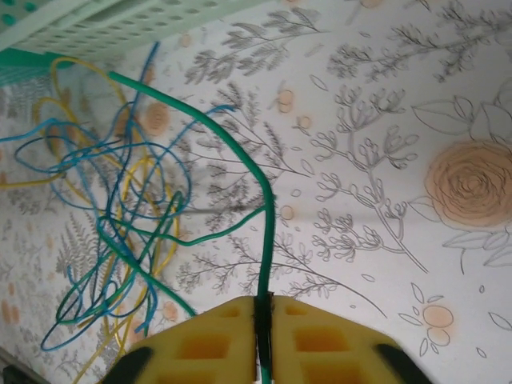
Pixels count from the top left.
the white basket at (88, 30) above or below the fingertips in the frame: Above.
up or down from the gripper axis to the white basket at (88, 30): Up.
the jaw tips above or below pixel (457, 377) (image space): Above.
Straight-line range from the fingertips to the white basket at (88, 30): 8.9 in.
